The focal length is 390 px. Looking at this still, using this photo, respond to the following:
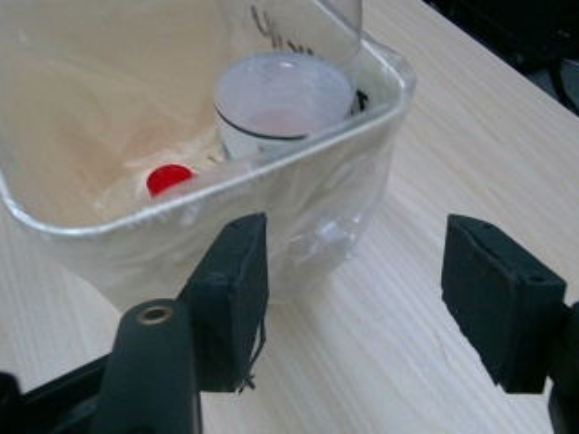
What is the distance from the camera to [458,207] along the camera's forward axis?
31.5 cm

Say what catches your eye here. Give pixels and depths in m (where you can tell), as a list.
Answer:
- small red cap [167, 178]
- clear bottle [283, 103]
- white plastic bin [237, 194]: 0.134 m

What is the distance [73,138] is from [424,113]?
30.1cm

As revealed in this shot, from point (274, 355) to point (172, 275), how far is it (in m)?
0.113

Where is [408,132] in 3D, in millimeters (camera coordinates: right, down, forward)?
(112, -79, 363)

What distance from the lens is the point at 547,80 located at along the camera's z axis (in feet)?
4.925

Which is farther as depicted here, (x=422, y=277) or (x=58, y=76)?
(x=422, y=277)

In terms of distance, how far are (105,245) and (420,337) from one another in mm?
203

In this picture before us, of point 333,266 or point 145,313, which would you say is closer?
point 145,313

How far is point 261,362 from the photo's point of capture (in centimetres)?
23.9

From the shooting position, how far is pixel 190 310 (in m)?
0.072

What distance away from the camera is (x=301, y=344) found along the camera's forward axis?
245 millimetres

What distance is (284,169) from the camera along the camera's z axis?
0.140m

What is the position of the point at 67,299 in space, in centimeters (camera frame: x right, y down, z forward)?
(-13.8, 5.1, 25.6)

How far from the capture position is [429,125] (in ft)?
1.218

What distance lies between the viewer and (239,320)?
0.075 m

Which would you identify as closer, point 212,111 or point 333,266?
point 333,266

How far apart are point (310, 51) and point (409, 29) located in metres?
0.315
